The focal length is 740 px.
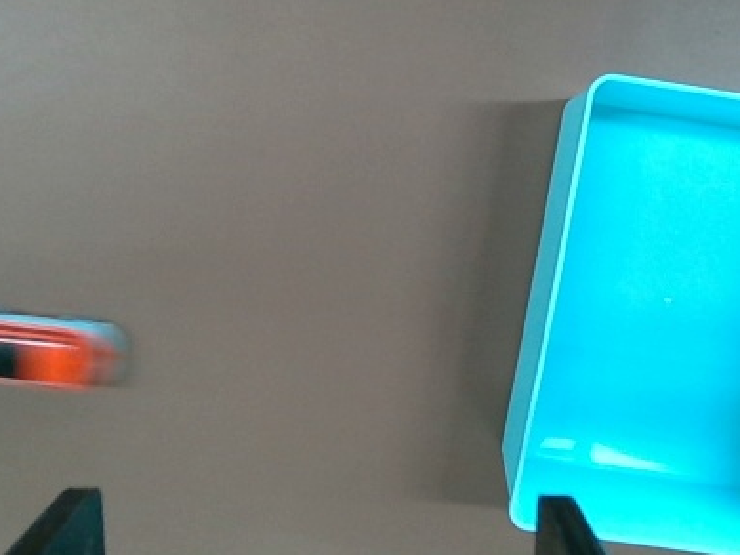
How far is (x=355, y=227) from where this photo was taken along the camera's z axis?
1.938 feet

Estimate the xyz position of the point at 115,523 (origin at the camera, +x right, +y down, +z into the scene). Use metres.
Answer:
(-0.218, 0.210, 0.641)

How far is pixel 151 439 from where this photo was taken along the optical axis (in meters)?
0.627

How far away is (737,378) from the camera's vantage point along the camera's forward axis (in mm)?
605

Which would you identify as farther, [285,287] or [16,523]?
[16,523]

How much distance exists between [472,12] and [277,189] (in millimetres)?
205

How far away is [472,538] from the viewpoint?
25.19 inches

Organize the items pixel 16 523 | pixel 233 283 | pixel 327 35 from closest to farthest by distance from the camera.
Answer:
1. pixel 327 35
2. pixel 233 283
3. pixel 16 523

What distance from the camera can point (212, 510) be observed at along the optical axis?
0.638m

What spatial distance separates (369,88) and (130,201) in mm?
210

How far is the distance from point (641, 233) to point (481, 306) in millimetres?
140

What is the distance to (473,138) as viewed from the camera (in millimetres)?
577

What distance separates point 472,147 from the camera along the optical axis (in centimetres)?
57.8

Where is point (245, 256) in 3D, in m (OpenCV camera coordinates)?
(-0.101, -0.017, 0.596)

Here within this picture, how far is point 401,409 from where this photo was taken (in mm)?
619

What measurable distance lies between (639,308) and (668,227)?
0.068 meters

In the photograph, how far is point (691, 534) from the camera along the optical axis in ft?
1.769

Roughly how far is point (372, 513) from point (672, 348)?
285mm

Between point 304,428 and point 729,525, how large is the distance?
0.336 meters

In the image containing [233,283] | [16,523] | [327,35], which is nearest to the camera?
[327,35]

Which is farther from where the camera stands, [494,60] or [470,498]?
[470,498]

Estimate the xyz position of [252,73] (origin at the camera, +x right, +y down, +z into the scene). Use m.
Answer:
(-0.092, -0.160, 0.569)

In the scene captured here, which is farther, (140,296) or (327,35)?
(140,296)
